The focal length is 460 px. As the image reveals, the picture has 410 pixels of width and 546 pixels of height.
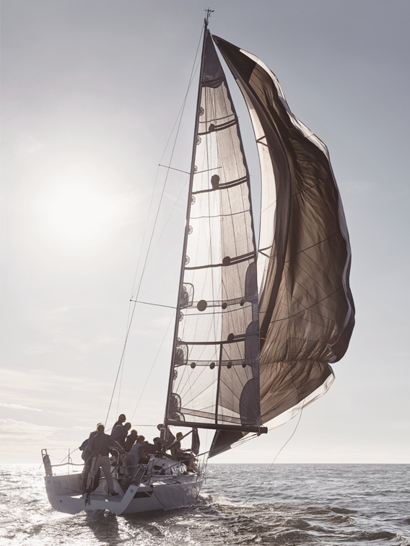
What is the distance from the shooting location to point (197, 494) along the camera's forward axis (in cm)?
1115

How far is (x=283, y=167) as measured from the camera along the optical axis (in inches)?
521

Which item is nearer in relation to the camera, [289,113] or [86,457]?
[86,457]

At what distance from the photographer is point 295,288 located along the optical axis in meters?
12.5

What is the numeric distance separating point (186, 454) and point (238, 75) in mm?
10722

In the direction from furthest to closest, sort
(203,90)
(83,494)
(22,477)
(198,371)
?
(22,477) > (203,90) > (198,371) > (83,494)

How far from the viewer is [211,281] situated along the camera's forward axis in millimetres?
12109

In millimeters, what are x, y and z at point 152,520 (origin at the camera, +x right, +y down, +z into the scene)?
(-987, 4669, 8633)

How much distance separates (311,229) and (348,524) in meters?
7.19

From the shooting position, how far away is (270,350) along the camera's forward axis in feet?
41.4

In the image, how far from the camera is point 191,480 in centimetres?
1053

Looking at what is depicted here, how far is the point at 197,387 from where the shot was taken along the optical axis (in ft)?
36.9

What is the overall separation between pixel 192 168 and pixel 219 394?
624 centimetres

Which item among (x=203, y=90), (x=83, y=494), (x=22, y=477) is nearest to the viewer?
(x=83, y=494)

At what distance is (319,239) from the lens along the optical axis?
1228 centimetres

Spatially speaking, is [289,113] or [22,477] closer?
[289,113]

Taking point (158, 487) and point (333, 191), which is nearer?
point (158, 487)

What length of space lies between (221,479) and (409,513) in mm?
20770

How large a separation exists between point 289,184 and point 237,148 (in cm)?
179

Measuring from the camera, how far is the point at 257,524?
9.41 metres

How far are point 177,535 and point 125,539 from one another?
99 centimetres

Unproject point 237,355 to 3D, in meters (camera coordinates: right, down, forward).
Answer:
(0.79, 2.05, 11.30)

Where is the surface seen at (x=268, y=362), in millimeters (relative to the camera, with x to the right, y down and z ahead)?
(1736, 2461, 12586)
